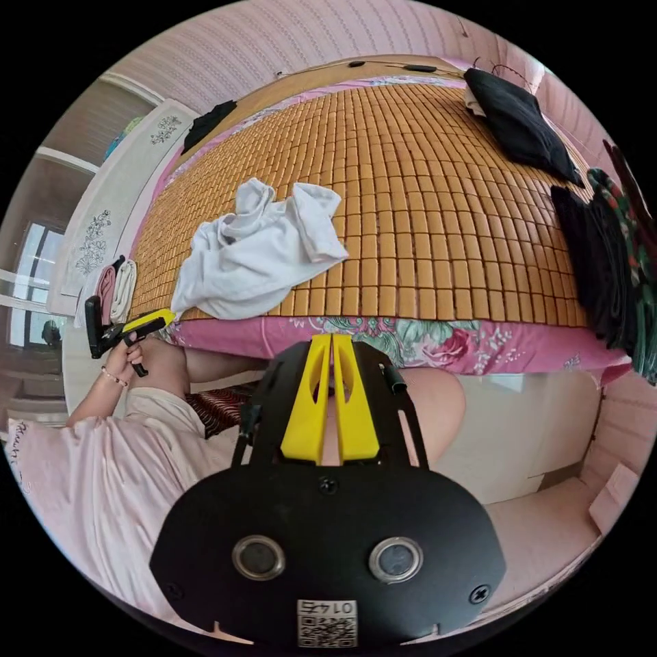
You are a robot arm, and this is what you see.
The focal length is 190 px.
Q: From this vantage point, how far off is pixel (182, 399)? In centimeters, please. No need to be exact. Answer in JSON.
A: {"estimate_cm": 34}
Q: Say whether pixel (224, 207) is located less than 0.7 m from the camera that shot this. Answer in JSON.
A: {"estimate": true}
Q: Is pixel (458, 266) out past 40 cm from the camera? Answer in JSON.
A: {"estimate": false}
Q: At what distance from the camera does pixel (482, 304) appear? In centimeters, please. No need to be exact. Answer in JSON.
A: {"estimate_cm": 19}
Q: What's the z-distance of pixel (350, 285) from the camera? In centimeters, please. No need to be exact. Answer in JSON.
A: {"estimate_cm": 24}
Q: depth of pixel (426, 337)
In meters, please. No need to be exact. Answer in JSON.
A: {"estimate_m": 0.21}
